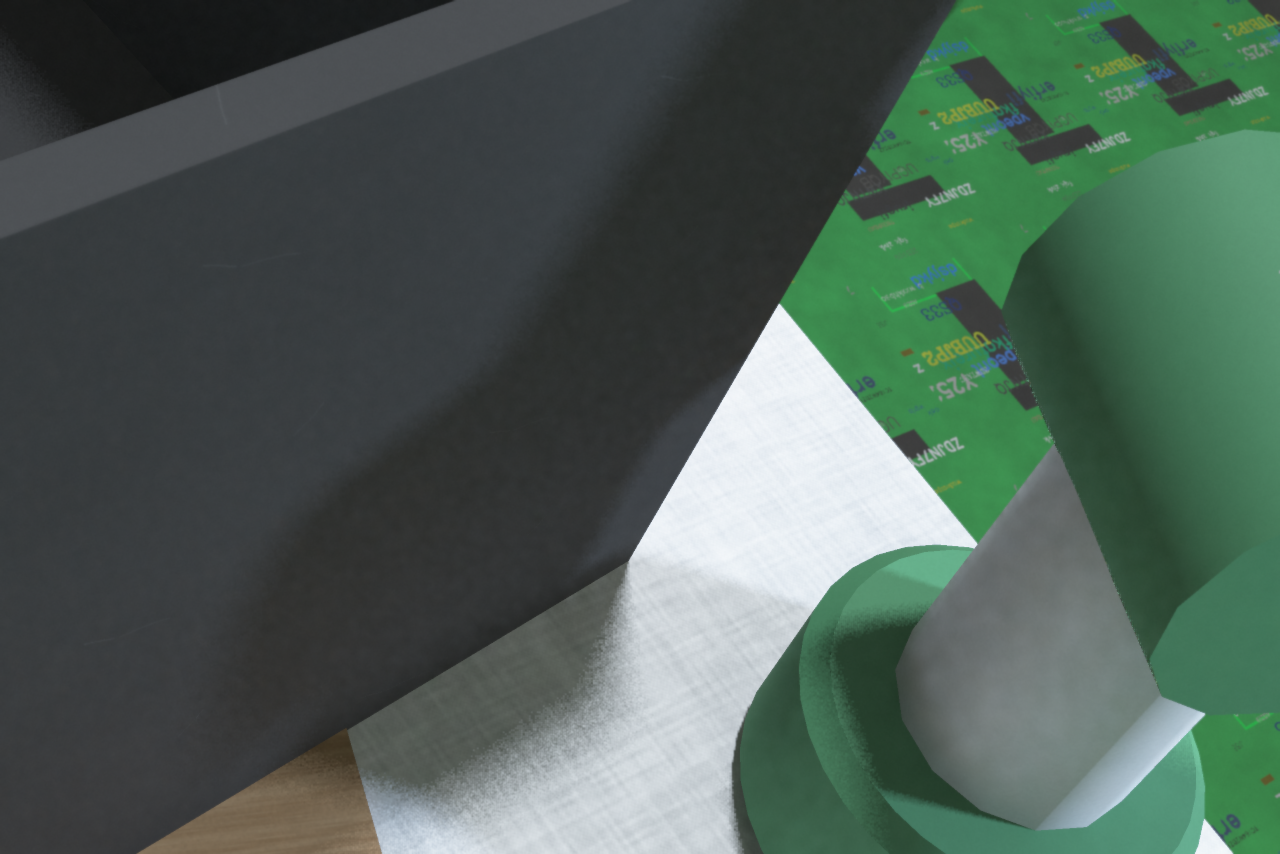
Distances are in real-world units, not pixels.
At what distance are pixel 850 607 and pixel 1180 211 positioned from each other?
103mm

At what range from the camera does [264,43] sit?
447mm

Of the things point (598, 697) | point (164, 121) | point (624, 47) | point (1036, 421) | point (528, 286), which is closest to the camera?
point (164, 121)

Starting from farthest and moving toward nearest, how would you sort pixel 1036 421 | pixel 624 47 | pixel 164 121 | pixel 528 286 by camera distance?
pixel 1036 421 → pixel 528 286 → pixel 624 47 → pixel 164 121

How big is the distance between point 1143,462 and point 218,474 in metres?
0.128

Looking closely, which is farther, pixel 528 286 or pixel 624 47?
pixel 528 286

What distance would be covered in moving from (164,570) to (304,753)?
0.102 metres

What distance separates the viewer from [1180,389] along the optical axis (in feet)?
1.067

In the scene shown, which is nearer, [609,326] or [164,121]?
[164,121]

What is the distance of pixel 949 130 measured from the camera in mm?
2074

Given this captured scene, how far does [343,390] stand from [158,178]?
7.1 cm

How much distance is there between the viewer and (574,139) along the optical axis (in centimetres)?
28.6

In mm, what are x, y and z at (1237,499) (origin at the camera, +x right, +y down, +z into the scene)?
(79, 10, 314)

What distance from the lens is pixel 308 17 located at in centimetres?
43.5

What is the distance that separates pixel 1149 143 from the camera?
216.7 cm

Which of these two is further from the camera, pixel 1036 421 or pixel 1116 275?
pixel 1036 421

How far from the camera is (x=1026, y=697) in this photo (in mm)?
371

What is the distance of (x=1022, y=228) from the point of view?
2023 mm

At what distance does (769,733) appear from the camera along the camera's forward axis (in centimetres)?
40.7

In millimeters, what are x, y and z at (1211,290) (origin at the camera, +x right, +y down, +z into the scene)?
(79, -19, 329)

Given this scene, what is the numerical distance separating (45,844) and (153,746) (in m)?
0.021

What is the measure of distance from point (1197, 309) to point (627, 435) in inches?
3.94

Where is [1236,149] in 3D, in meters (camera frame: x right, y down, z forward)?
(0.086, -0.040, 0.341)
